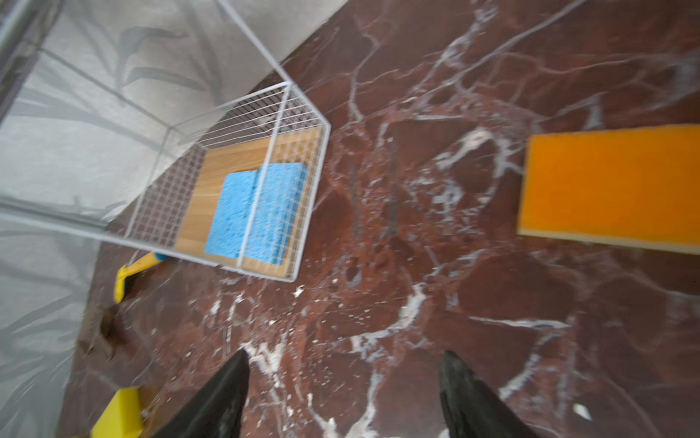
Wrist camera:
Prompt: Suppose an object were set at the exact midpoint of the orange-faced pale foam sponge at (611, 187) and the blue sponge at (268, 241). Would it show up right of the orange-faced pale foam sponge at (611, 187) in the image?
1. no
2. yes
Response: 1. no

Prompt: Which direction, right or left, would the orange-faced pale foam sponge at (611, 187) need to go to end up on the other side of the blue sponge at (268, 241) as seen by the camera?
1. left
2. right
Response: 1. left

